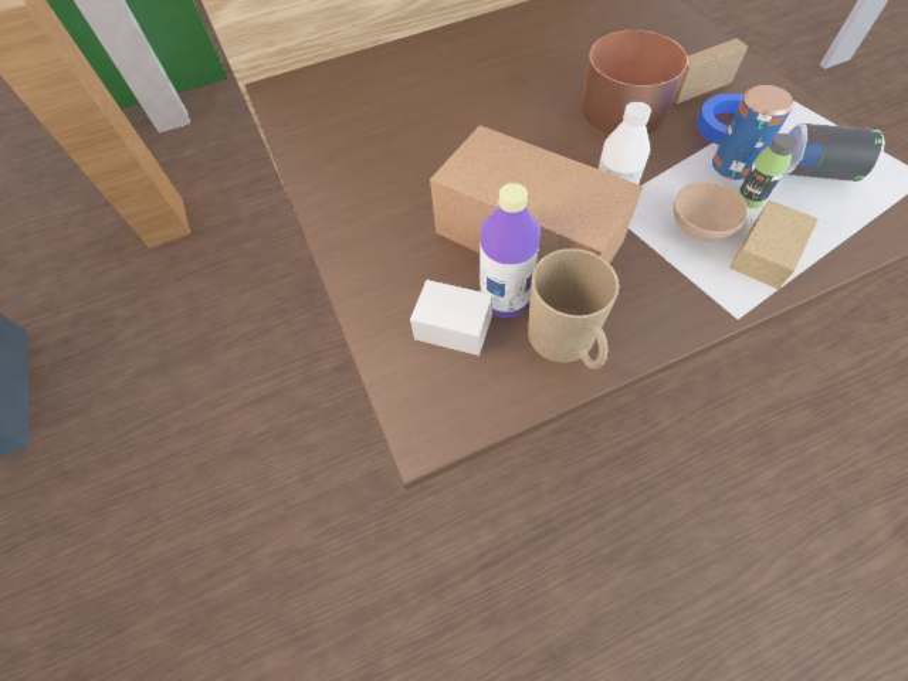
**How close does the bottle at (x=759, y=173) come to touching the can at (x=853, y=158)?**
4.3 cm

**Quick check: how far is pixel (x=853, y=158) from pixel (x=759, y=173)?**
14.7 cm

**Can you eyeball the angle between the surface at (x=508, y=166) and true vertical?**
90°

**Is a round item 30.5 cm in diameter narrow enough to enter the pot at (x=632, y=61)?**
nope

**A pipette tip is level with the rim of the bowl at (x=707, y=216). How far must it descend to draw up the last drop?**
3.9 cm

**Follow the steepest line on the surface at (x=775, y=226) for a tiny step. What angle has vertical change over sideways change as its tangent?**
0°

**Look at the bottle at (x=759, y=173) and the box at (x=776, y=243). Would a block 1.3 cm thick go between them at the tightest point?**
yep

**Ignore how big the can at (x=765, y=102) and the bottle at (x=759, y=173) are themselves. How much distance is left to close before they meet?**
1.6 cm

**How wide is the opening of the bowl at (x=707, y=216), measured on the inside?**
9.5 cm

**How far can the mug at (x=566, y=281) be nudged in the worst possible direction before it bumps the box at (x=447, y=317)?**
4.9 cm

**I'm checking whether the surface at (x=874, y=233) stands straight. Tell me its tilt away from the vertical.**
90°

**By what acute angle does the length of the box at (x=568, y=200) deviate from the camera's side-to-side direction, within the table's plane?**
33°

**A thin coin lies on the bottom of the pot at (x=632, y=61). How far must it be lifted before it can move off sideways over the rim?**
8.7 cm

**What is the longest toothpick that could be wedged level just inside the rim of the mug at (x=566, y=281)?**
9.1 cm

